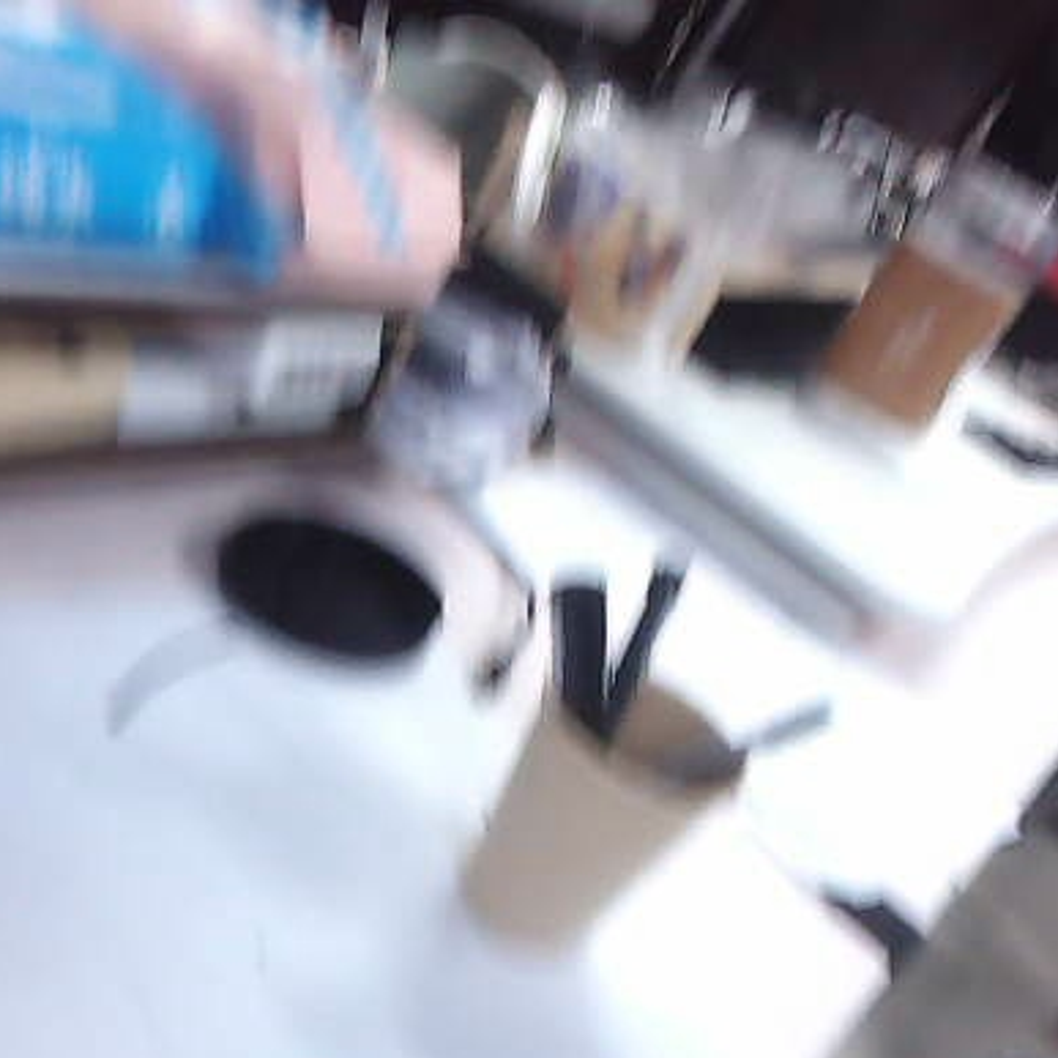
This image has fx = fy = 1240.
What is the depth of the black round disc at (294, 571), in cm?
52.6
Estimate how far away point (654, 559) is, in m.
0.74
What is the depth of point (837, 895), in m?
0.55
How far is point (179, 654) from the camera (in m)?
0.47
